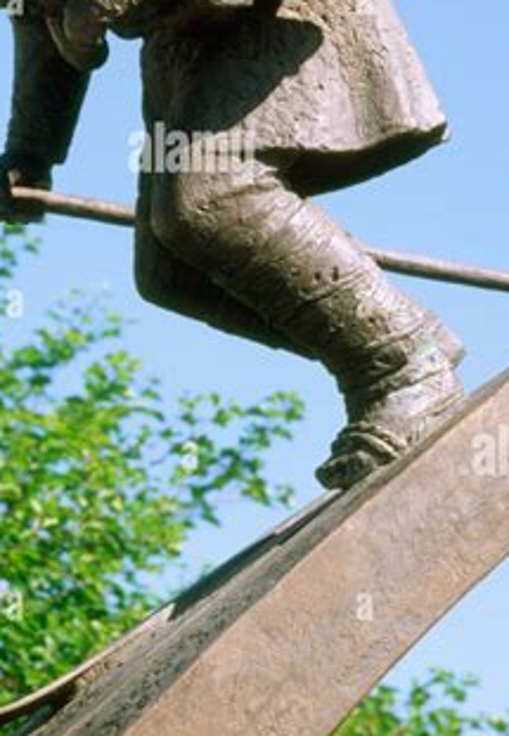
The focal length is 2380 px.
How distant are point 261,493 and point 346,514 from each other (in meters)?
8.46

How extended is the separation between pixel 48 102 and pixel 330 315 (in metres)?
1.02

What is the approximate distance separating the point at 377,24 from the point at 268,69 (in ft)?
1.09

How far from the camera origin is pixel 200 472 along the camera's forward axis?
12.9 metres

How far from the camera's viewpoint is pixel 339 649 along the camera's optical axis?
435cm

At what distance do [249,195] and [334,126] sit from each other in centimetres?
27

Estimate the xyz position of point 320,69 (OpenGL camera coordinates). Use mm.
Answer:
(141, 633, -5037)

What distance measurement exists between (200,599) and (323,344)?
75 centimetres

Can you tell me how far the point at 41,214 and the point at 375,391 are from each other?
3.41 feet

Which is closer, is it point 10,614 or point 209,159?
point 209,159

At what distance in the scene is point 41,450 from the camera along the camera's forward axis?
40.4 ft

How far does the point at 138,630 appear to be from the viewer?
18.3 ft

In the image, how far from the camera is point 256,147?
4.90 meters

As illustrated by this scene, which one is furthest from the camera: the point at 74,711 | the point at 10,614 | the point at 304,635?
the point at 10,614

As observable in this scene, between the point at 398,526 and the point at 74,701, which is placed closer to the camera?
the point at 398,526

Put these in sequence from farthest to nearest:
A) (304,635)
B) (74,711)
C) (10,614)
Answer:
1. (10,614)
2. (74,711)
3. (304,635)

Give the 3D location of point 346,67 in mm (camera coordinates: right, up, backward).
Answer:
(198, 643, -5077)

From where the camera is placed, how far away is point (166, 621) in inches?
217

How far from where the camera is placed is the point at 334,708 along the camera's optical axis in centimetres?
434

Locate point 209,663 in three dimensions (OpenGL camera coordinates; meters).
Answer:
(-0.08, -0.53, -4.31)

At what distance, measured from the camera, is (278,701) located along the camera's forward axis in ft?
14.2

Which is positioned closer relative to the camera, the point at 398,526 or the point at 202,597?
the point at 398,526

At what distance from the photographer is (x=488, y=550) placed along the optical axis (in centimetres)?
444
